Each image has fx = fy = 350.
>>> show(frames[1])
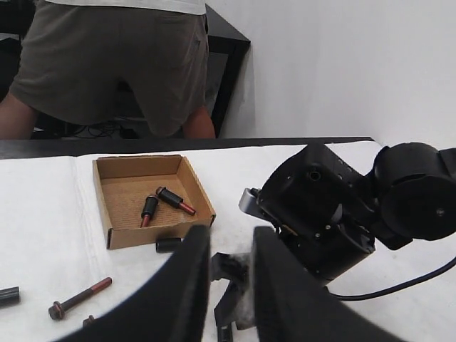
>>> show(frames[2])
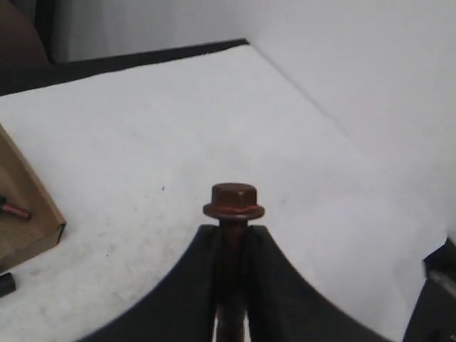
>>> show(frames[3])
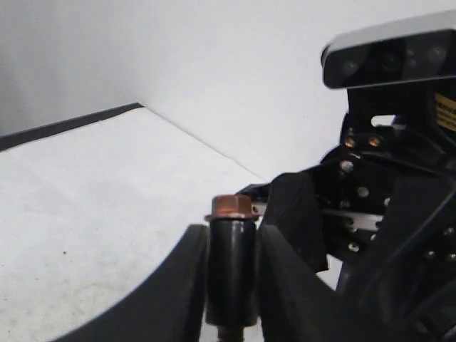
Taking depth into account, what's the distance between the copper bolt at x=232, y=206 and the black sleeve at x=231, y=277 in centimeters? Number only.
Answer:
2.2
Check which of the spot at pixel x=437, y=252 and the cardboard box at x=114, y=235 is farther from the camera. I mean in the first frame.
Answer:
spot at pixel x=437, y=252
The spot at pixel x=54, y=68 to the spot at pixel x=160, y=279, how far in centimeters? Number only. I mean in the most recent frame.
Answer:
102.5
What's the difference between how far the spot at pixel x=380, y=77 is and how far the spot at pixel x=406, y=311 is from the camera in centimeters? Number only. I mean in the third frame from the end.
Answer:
41.4
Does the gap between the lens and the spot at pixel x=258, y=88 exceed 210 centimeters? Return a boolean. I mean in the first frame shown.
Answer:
false
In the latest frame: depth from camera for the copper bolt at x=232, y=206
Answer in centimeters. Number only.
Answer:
11.5
